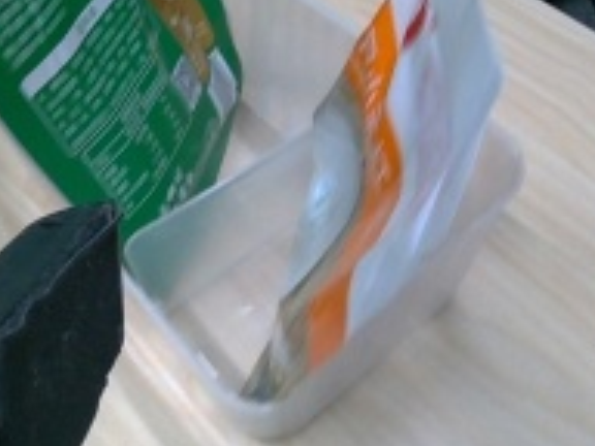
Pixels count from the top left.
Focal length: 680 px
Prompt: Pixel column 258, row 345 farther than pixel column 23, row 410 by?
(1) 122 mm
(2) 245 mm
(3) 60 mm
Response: (2)

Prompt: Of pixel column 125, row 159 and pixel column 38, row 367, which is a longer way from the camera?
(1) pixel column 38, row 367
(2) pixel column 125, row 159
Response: (2)

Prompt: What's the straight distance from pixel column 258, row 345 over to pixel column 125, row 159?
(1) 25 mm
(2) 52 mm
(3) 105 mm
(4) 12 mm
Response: (3)

